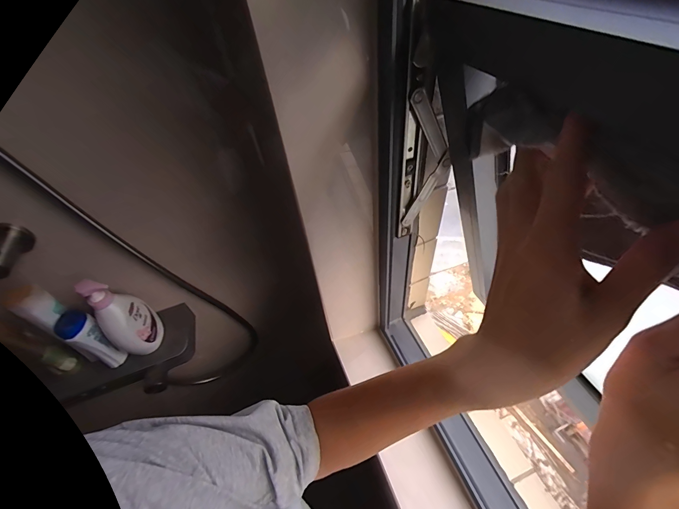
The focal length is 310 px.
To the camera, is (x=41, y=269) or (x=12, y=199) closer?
(x=12, y=199)

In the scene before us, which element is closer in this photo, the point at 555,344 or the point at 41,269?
the point at 555,344

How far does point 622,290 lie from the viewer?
161mm

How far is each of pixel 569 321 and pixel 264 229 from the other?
0.485m

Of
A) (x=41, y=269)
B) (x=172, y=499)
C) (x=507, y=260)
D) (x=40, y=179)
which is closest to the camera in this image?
(x=507, y=260)

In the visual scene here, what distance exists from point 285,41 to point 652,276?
0.318 m

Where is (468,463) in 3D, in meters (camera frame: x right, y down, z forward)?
(0.193, 0.313, 0.458)

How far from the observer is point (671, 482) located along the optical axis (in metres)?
0.167

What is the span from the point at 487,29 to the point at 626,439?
344mm

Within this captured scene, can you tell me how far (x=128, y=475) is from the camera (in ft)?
0.740

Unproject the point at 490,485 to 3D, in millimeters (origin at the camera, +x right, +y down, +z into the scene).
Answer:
(215, 329, 437)

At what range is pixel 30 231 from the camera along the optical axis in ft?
1.667

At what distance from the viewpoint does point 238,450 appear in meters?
0.284

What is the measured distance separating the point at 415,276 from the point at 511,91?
0.373m

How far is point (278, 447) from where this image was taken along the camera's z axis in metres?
0.294

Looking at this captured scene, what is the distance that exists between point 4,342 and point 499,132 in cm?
82.3

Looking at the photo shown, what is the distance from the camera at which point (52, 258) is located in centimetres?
55.7

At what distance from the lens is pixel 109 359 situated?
63.0cm

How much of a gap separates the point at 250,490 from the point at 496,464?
372 millimetres

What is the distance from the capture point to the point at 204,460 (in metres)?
0.263

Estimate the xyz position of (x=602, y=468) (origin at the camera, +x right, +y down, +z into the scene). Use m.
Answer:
(0.167, 0.136, 0.195)

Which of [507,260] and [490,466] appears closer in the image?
[507,260]

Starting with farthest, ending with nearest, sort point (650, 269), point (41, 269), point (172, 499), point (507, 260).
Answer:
point (41, 269) → point (172, 499) → point (507, 260) → point (650, 269)
